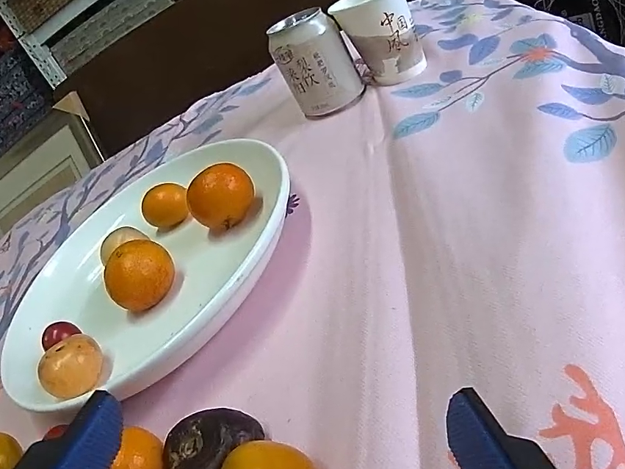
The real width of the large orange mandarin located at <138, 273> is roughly 1.9 inches.
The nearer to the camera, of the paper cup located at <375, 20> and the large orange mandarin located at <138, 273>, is the large orange mandarin.
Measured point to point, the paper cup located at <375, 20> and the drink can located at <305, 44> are 2.5 inches apart.
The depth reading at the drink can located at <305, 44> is 13.6 inches.
